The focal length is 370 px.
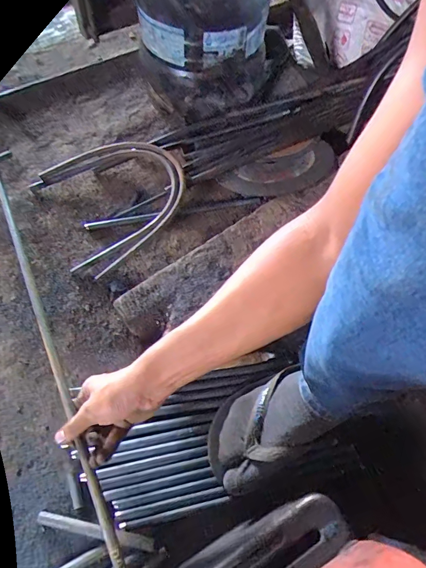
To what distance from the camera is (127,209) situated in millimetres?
657

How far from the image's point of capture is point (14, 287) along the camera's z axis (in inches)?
22.89

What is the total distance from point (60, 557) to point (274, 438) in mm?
278

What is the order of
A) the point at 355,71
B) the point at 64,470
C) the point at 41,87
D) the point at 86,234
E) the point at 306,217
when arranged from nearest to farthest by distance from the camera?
the point at 306,217 → the point at 64,470 → the point at 86,234 → the point at 355,71 → the point at 41,87

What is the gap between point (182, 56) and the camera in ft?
2.022

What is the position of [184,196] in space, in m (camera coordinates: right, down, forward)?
(-0.051, -0.156, 0.661)

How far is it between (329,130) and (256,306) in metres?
0.498

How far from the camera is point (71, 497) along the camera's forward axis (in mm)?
442

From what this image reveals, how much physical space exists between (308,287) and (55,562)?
417 millimetres

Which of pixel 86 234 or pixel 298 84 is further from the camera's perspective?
pixel 298 84

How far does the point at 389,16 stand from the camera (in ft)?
2.424

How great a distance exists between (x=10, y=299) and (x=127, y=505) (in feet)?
1.131

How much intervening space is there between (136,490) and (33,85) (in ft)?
2.782

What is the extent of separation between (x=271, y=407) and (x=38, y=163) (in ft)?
2.045

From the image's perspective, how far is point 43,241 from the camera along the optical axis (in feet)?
2.060

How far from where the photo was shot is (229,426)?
0.463m

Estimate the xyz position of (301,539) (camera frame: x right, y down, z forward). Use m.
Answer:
(0.094, 0.269, 0.391)

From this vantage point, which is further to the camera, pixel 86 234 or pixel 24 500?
pixel 86 234

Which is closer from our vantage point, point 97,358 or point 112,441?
point 112,441

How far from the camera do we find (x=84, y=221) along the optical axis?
65.0cm

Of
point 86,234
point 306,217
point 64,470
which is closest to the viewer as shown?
point 306,217

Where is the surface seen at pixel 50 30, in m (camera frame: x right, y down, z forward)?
(-0.436, -0.681, 0.997)

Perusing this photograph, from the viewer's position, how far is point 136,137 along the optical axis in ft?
2.491
